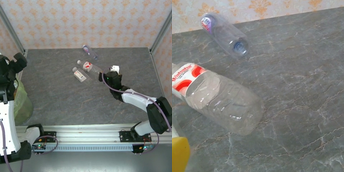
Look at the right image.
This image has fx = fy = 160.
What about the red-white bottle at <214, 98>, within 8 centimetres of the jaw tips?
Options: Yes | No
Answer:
No
